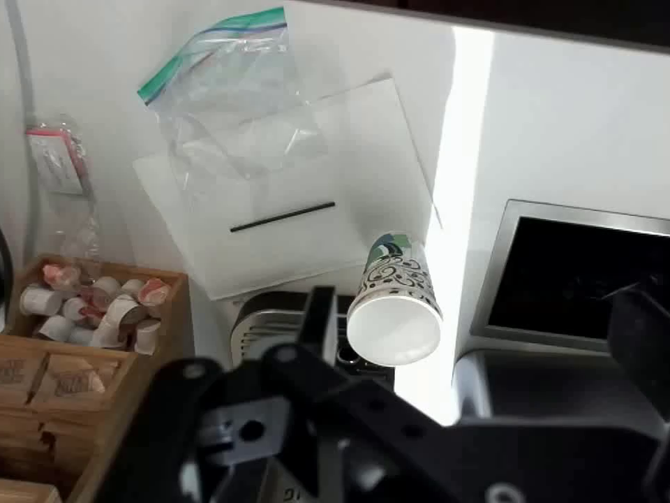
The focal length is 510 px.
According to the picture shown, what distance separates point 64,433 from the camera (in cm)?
51.0

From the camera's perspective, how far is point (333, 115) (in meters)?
0.483

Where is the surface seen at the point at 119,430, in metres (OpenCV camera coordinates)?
(-0.206, 0.173, 0.512)

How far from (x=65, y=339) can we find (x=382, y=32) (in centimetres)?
48.0

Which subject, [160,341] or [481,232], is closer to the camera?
[481,232]

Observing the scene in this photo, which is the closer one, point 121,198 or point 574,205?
point 574,205

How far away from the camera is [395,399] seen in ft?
0.304

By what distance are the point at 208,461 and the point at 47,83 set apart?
1.679 feet

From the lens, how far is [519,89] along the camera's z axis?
44.7 cm

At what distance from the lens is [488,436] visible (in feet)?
0.291

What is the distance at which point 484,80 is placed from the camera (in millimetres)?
448

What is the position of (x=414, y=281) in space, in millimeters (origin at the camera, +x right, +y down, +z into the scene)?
(71, 27, 453)

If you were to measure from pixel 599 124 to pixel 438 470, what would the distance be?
0.469 meters

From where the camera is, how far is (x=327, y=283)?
0.592 m

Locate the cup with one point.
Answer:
[393, 329]

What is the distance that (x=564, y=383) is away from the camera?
0.582 m

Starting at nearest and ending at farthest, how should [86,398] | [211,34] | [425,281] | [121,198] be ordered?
[211,34] → [425,281] → [86,398] → [121,198]

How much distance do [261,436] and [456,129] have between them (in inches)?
16.21
